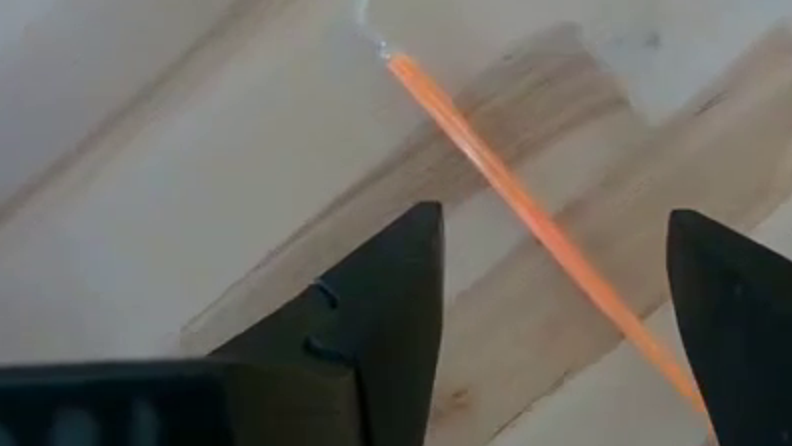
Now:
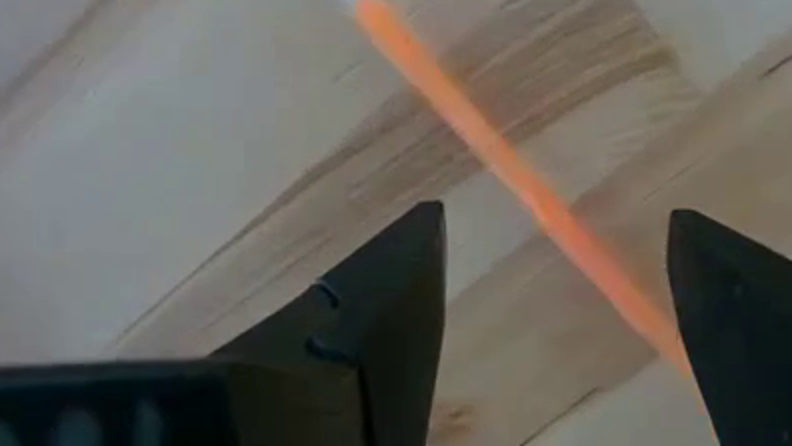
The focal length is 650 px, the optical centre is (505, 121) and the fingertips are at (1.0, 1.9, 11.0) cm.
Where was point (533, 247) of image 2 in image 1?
[524, 249]
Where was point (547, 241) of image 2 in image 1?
[536, 244]
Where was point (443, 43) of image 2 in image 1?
[454, 88]
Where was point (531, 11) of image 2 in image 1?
[520, 65]
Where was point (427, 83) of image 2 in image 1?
[443, 116]
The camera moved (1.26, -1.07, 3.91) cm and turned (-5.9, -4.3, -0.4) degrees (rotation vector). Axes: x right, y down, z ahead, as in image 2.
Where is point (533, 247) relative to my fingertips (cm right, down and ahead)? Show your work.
Match in image 1: (524, 249)
Lens distortion: small
Corrected for the turn = (524, 249) rotated by (5.9, 4.3, 0.4) degrees = (572, 181)
Disparity in y = 181 - 247 = -66 px
Pixels from centre = 181 - 121 = 60 px
Depth = (focal length * move down - pixels from centre * move ahead) / disparity = (650 * (-1.07) - 60 * 3.91) / (-66) = (-695.5 - 234.6) / (-66) = -930.1 / (-66) = 14.1 cm
Right of the camera = (x - centre x) * depth / focal length = (533 - 505) * 14.1 / 650 = 0.6 cm
Down from the camera = (y - centre y) * depth / focal length = (247 - 121) * 14.1 / 650 = 2.7 cm
Offset = (right, down, depth) - fingertips = (0.6, 2.7, 14.1) - (1.0, 1.9, 11.0) = (-0.4, 0.8, 3.1) cm
Between the fingers? no
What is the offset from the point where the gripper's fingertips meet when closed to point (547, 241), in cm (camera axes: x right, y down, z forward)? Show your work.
Match in image 1: (536, 244)
Lens distortion: small
Corrected for the turn = (536, 244) rotated by (5.9, 4.3, 0.4) degrees = (584, 177)
Disparity in y = 177 - 241 = -64 px
Pixels from centre = 177 - 121 = 56 px
Depth = (focal length * move down - pixels from centre * move ahead) / disparity = (650 * (-1.07) - 56 * 3.91) / (-64) = (-695.5 - 218.96) / (-64) = -914.46 / (-64) = 14.3 cm
Right of the camera = (x - centre x) * depth / focal length = (547 - 505) * 14.3 / 650 = 0.9 cm
Down from the camera = (y - centre y) * depth / focal length = (241 - 121) * 14.3 / 650 = 2.6 cm
Offset = (right, down, depth) - fingertips = (0.9, 2.6, 14.3) - (1.0, 1.9, 11.0) = (-0.1, 0.7, 3.3) cm
Between the fingers? no
